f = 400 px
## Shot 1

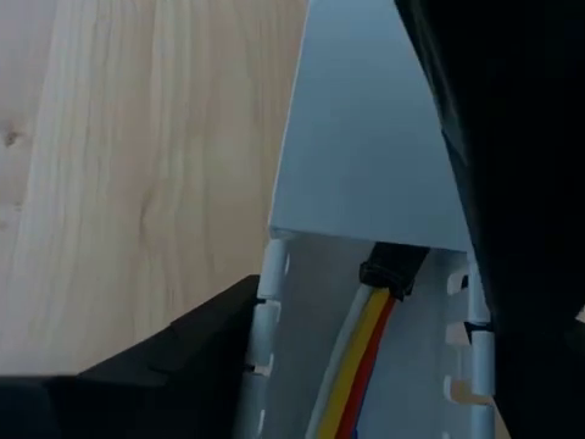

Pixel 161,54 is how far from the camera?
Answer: Maybe 0.16 m.
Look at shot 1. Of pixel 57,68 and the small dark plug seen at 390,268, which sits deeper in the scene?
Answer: My answer is pixel 57,68.
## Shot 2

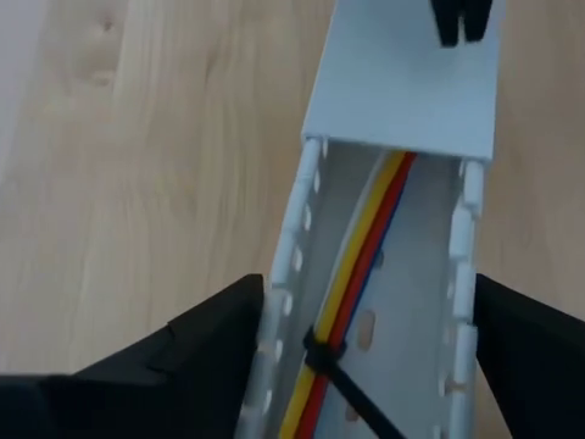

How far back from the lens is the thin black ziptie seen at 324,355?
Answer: Close to 0.11 m.
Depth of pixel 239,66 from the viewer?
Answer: 0.18 m.
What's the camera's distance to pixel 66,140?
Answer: 0.18 m or so.
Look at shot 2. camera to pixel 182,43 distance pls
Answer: Estimated at 0.19 m.
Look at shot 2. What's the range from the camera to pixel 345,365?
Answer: Looks like 0.12 m.
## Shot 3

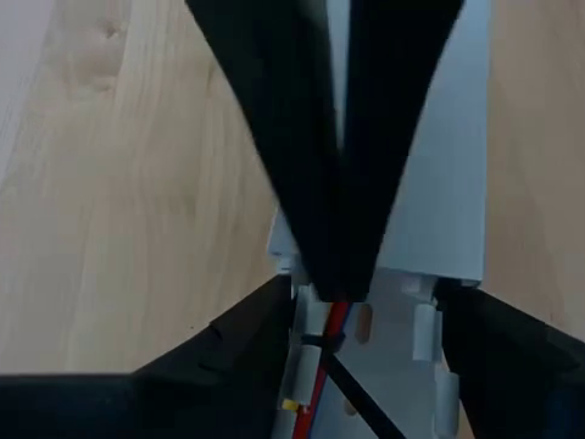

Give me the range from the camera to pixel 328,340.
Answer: Roughly 0.10 m.
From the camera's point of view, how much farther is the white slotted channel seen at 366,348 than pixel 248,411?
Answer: By about 0.06 m.
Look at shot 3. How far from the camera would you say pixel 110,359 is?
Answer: Maybe 0.14 m.
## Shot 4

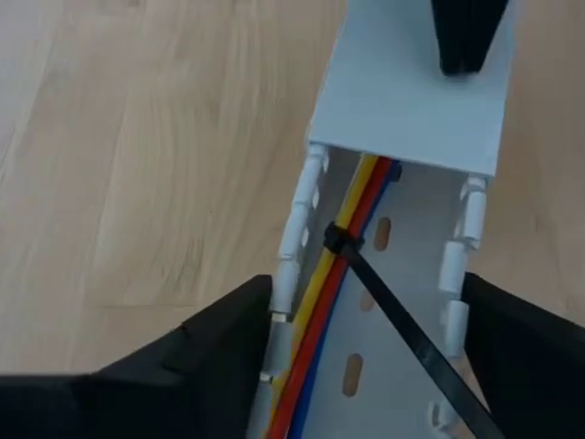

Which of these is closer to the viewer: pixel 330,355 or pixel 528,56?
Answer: Pretty sure it's pixel 330,355.
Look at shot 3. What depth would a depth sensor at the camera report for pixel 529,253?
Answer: I'd say 0.13 m.
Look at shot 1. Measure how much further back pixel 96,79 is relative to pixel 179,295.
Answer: My estimate is 0.03 m.
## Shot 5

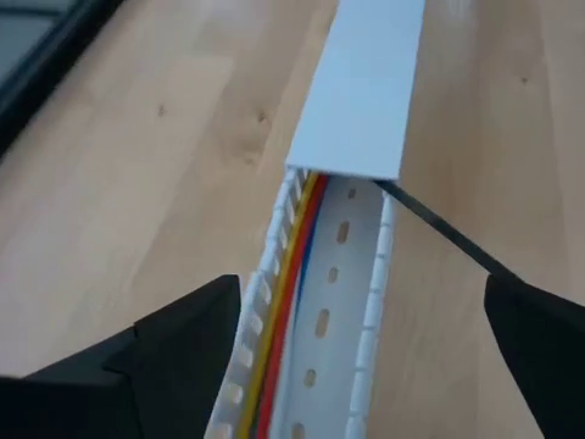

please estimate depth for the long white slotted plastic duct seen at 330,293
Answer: 0.19 m from the camera.
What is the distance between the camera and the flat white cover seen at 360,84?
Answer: 0.19 m or so.
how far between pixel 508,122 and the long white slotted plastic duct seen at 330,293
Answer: Approximately 0.15 m.
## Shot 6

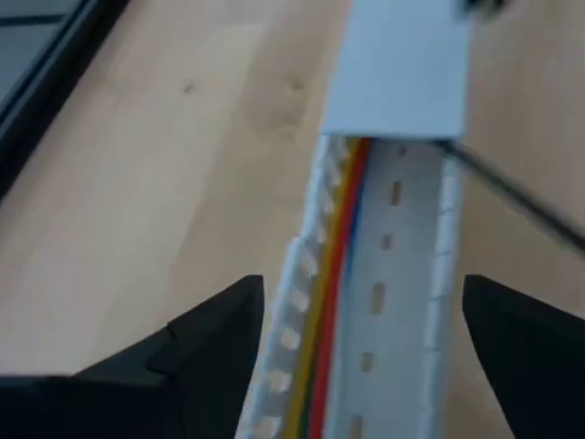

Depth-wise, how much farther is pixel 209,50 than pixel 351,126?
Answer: Pixel 209,50 sits 0.12 m further back.
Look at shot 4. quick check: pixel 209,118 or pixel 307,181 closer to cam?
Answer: Pixel 307,181 sits closer.
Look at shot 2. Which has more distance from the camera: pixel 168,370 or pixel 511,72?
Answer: That's pixel 511,72.
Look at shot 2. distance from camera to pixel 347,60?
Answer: 0.11 m.
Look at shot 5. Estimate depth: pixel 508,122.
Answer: 0.23 m or so.
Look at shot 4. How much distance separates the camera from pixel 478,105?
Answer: It's about 0.10 m away.
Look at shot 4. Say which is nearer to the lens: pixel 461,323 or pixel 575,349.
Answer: Pixel 575,349 is closest.
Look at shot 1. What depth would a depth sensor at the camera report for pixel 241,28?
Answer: Approximately 0.17 m.
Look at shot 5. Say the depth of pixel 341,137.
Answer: Roughly 0.17 m.
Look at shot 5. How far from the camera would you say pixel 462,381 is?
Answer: 0.16 m or so.
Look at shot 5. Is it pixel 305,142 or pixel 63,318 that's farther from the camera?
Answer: pixel 63,318
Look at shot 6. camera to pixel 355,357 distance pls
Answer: Roughly 0.14 m from the viewpoint.
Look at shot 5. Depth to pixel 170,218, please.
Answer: 0.23 m.
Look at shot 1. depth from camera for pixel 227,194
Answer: Around 0.14 m.
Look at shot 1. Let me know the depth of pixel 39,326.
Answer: Approximately 0.13 m.
